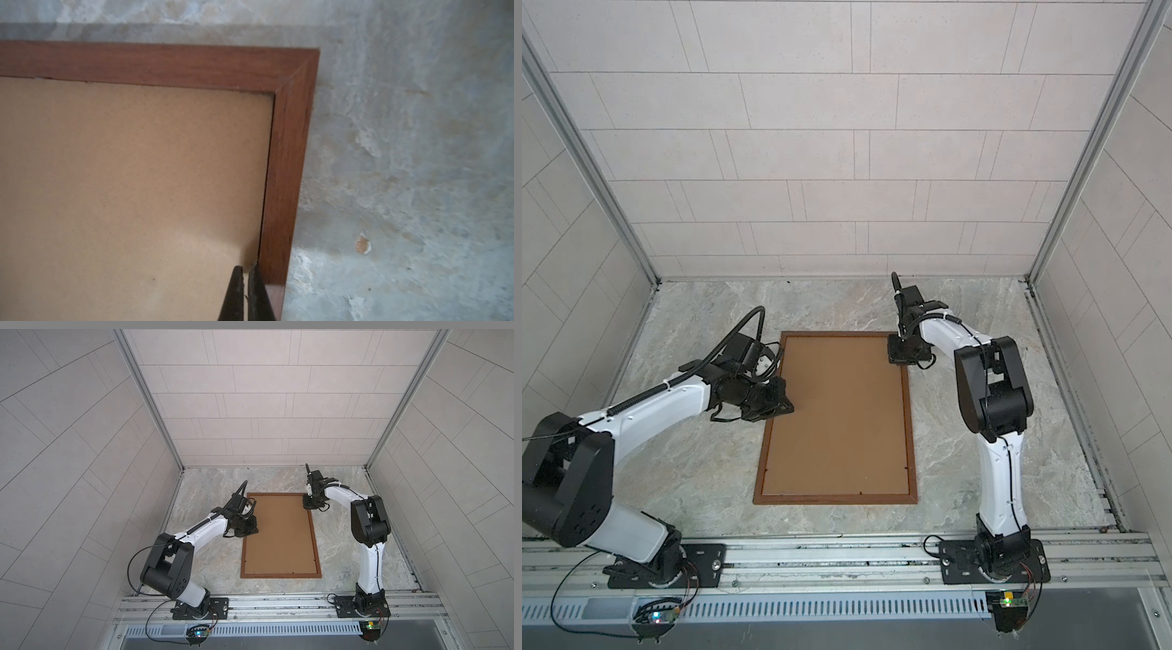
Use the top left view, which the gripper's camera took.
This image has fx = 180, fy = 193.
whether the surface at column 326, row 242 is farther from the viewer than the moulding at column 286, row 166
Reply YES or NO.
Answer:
YES
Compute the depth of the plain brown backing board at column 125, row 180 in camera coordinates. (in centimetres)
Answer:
10.4 cm
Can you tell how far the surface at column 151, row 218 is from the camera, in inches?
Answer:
4.2 in
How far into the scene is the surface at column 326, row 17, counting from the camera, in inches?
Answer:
3.1 in
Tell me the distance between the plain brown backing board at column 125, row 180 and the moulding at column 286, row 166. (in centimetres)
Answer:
9.1 cm
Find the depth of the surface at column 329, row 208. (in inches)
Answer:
3.8 in
